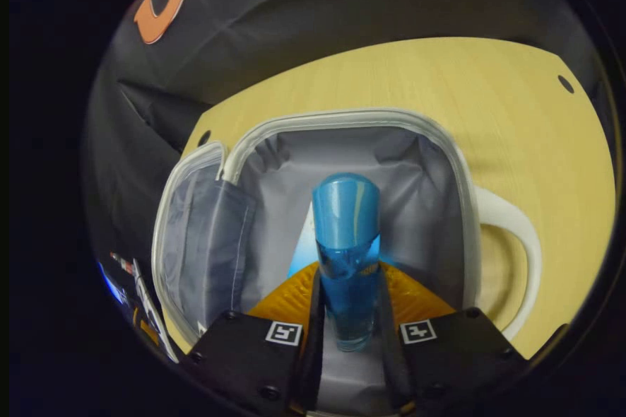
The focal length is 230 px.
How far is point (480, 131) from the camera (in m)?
0.260
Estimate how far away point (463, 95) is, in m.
0.290
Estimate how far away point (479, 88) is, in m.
0.286
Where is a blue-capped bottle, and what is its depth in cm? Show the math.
Pixel: (343, 280)
Edges: (319, 262), (378, 262)
Span in pixels = 378 - 319 = 59 px
Actual span: about 3.2 cm
Distance = focal length * actual span / span in pixels = 230 * 3.2 / 59 = 12.5 cm
